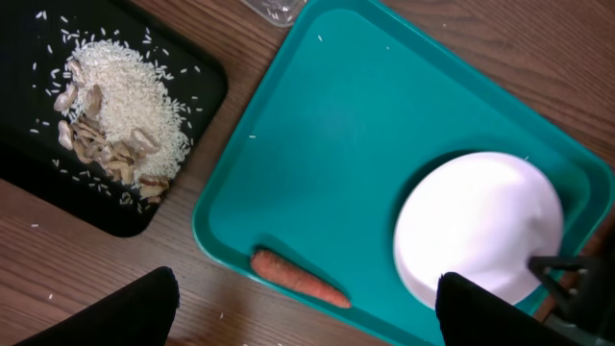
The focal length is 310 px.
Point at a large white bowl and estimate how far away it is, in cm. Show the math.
Pixel: (481, 219)
Endpoints: (395, 233), (562, 225)
Span in the image = √((562 − 395)² + (233 − 225)²) = 167 px
Actual span ≈ 19.3 cm
Distance = focal length × actual span ÷ span in the image = 310 × 19.3 ÷ 167 = 35.8 cm
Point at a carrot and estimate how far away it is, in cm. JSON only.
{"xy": [272, 267], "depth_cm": 31.5}
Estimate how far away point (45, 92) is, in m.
0.28
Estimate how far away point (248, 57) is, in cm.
30.2
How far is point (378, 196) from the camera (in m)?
0.34
